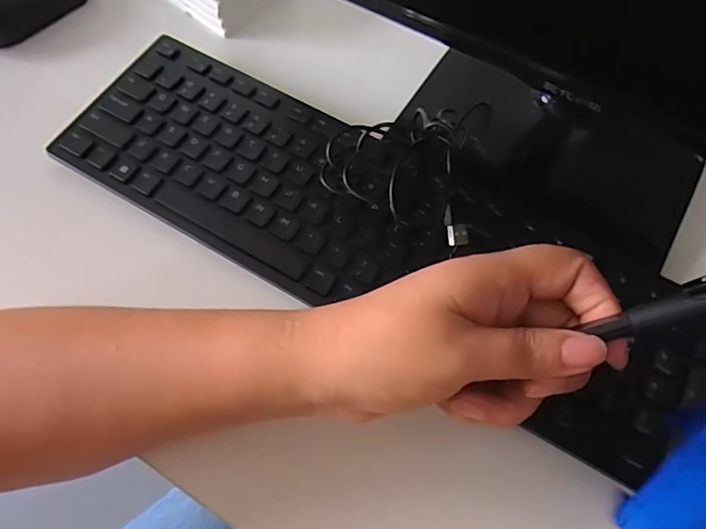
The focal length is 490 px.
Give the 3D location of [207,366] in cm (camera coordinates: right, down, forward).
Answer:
(-6.2, 4.4, 20.8)

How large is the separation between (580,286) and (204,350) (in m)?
0.160

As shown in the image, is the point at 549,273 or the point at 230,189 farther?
the point at 230,189

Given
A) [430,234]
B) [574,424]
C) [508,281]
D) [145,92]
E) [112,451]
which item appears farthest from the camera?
[145,92]

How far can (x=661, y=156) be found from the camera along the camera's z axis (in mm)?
410

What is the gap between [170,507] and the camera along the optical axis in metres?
0.429

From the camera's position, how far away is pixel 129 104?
1.130ft

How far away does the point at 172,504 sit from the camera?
1.411ft

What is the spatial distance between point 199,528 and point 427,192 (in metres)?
0.336

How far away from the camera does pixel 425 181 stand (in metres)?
0.332

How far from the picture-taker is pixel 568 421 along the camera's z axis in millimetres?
270

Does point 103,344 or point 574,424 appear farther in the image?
point 574,424

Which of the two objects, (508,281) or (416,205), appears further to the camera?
(416,205)

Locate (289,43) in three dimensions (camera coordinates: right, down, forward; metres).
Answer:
(-0.058, -0.202, 0.457)

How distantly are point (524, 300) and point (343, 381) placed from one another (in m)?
0.082

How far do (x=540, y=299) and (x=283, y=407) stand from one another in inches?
4.70

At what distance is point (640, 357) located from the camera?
28.0cm

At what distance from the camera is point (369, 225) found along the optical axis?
0.311 meters

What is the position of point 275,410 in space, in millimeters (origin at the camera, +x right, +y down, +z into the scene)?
(-34, 64, 213)

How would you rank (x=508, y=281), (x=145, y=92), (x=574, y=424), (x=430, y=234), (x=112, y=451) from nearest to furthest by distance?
(x=508, y=281), (x=112, y=451), (x=574, y=424), (x=430, y=234), (x=145, y=92)

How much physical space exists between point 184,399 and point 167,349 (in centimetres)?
2.3

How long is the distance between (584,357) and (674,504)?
5.8 cm

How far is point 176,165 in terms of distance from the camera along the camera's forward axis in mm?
325
